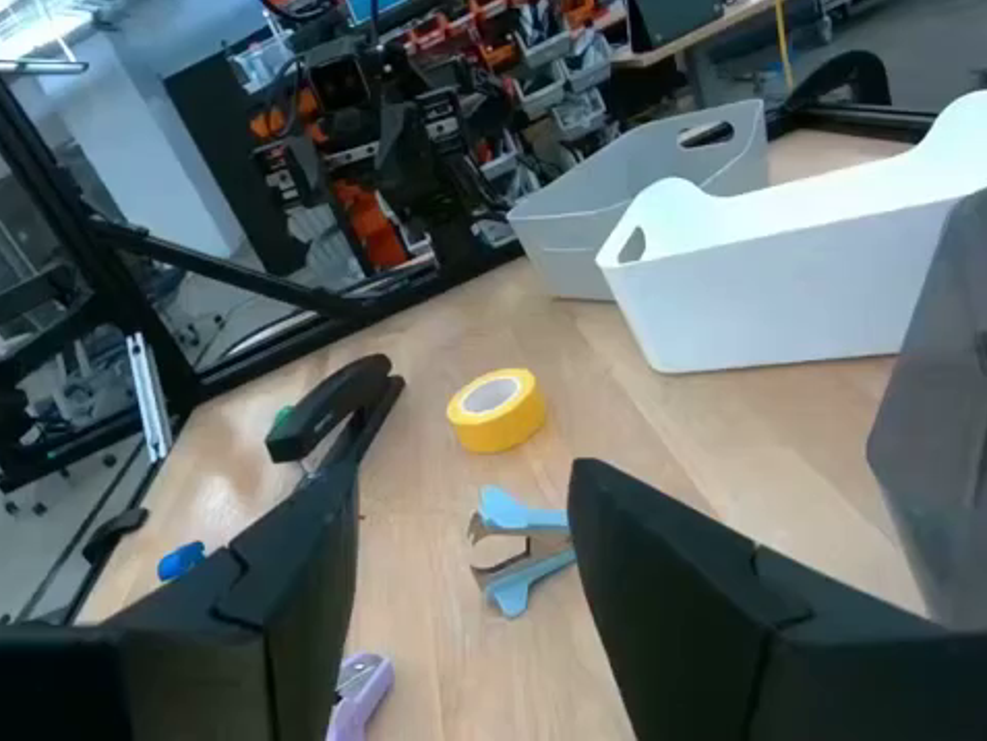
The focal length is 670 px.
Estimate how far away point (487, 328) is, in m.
0.604
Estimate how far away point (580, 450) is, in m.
0.388
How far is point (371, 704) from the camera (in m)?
0.285
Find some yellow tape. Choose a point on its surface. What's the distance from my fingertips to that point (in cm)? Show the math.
Where the fingertips would meet: pixel (462, 486), depth ≈ 10.9 cm
Yellow tape: pixel (493, 410), depth ≈ 42.0 cm
Forward = object depth - fingertip depth = 42.0 - 10.9 = 31.1 cm
Right of the fingertips ≈ 4.9 cm
Down from the fingertips ≈ 0.5 cm
Distance = √(forward² + right² + down²) = √(31.1² + 4.9² + 0.5²) = 31.5 cm
